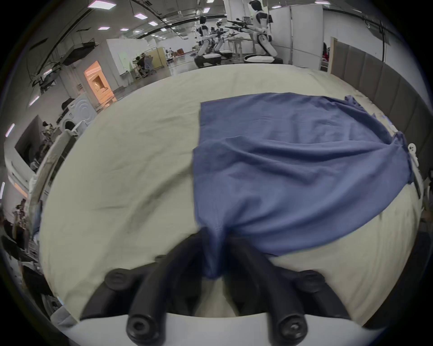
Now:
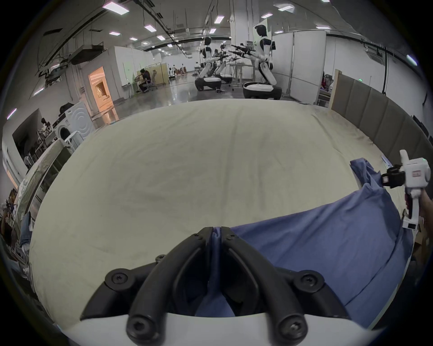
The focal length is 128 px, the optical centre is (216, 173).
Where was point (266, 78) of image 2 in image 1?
[266, 50]
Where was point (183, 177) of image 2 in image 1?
[196, 102]
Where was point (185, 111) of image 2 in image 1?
[190, 74]
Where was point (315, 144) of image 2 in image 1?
[313, 87]
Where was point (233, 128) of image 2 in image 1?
[236, 76]
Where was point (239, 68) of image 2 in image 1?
[238, 42]
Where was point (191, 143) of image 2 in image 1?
[200, 87]
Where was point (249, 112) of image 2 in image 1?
[250, 68]
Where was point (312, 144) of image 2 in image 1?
[309, 87]
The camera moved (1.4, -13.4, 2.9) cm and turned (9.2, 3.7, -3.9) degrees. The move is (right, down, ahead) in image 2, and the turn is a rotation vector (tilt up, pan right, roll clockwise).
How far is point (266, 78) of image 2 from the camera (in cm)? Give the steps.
Same point in image 1: (266, 50)
Lens distortion: too large to triangulate
Estimated depth ≈ 177.5 cm
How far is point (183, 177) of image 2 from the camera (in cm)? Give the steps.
Same point in image 1: (196, 102)
Lens distortion: too large to triangulate
Estimated depth ≈ 26.1 cm
